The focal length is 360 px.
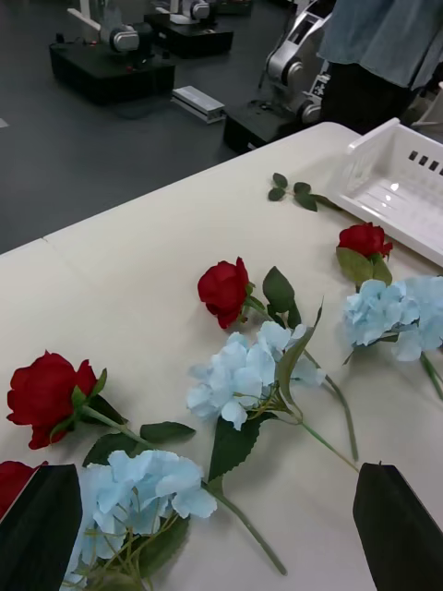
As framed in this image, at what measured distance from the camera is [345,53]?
110.9 cm

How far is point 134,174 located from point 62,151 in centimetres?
43.9

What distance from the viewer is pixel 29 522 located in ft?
0.264

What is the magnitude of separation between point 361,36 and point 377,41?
58 millimetres

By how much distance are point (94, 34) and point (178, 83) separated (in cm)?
119.2

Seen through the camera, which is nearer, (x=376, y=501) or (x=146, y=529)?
(x=376, y=501)

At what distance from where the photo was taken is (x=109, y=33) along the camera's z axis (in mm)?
2428

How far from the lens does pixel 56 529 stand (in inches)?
3.57

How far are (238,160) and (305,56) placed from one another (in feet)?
4.881

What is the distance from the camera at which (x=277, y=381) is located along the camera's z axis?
0.349 meters

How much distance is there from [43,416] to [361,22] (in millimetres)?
1306

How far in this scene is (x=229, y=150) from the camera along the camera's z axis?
93.37 inches

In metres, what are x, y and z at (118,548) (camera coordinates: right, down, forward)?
(-0.081, 0.202, 0.285)

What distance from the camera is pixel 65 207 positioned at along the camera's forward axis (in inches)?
69.17

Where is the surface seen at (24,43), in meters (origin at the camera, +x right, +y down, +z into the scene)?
(-1.600, -2.070, 2.936)

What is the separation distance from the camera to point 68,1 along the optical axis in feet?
12.605

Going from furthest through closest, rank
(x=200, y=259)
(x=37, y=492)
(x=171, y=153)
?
1. (x=171, y=153)
2. (x=200, y=259)
3. (x=37, y=492)

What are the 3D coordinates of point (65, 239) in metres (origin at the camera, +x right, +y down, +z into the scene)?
(-0.238, -0.087, 0.556)

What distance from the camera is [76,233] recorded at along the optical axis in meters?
0.569

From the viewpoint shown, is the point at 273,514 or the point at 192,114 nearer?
the point at 273,514

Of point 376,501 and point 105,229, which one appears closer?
point 376,501

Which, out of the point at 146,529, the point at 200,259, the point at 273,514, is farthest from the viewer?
the point at 200,259

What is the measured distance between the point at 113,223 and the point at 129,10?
169.98 inches
